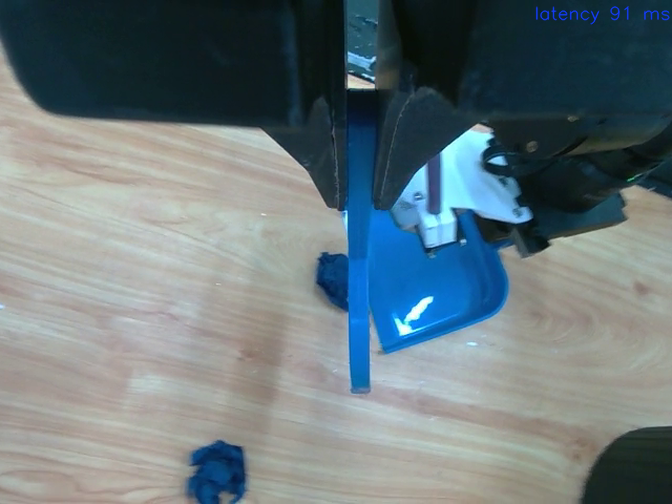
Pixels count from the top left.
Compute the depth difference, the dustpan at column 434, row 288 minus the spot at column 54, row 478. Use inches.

4 inches

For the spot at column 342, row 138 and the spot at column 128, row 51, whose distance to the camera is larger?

The spot at column 342, row 138

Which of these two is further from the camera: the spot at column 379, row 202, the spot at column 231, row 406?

The spot at column 231, row 406

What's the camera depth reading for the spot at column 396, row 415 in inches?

13 inches

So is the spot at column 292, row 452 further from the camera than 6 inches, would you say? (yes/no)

Yes

